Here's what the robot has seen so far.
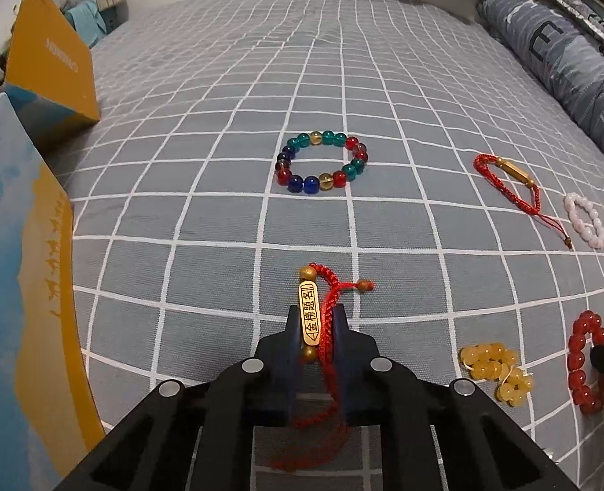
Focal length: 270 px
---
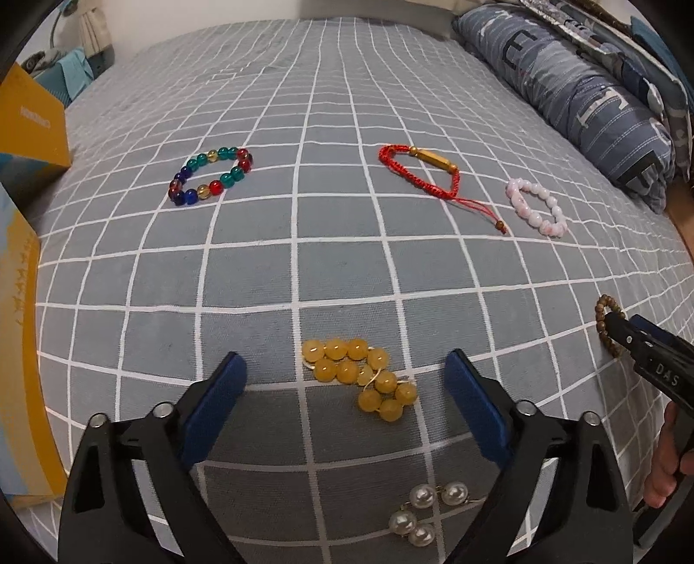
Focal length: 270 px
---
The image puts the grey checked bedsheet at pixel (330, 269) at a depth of 0.135 metres.
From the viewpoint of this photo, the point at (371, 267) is 0.138 metres away.
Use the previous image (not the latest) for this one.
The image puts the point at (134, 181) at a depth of 0.171 metres.
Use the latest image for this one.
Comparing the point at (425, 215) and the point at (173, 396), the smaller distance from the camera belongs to the point at (173, 396).
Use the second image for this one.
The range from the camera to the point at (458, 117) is 0.290 metres.
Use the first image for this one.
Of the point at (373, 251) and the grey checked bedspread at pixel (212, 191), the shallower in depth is the point at (373, 251).
